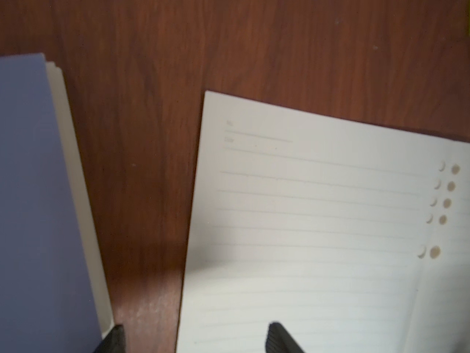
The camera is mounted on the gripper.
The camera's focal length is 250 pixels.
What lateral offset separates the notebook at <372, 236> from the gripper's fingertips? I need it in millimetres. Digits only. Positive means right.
+99

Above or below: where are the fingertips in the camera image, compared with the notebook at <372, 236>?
below

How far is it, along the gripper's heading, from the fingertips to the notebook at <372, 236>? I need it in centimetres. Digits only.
5.3

